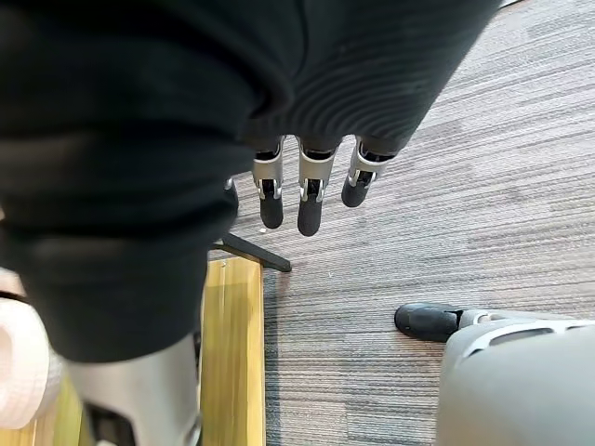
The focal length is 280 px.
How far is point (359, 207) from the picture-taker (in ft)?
1.931

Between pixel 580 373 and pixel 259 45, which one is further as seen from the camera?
pixel 580 373

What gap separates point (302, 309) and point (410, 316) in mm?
210

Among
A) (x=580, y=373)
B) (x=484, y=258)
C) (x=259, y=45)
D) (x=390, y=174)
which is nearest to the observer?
(x=259, y=45)

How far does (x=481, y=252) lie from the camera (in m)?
0.478

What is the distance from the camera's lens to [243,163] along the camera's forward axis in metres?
0.056

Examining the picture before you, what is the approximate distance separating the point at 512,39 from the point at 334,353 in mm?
716

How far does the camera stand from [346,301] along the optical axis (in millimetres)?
553

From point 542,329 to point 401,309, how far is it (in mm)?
385

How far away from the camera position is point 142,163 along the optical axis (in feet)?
0.132

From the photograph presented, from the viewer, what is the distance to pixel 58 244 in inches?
1.66

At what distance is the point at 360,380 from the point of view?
1.673 ft

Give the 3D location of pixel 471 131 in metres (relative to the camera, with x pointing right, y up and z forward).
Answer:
(0.351, 0.196, 0.533)

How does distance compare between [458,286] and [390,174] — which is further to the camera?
[390,174]

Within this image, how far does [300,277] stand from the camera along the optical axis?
1.991 feet

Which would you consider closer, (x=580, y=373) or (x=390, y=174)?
(x=580, y=373)

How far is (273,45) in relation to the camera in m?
0.042

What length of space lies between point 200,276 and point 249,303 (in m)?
0.489

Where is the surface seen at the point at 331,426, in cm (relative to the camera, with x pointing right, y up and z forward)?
(7.8, -35.5, 51.1)

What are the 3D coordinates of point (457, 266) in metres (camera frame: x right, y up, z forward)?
(0.296, -0.057, 0.488)

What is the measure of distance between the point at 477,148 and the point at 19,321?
678 mm

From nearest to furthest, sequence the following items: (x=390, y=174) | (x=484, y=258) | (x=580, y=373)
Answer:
(x=580, y=373) < (x=484, y=258) < (x=390, y=174)

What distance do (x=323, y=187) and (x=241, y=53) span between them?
0.114 meters
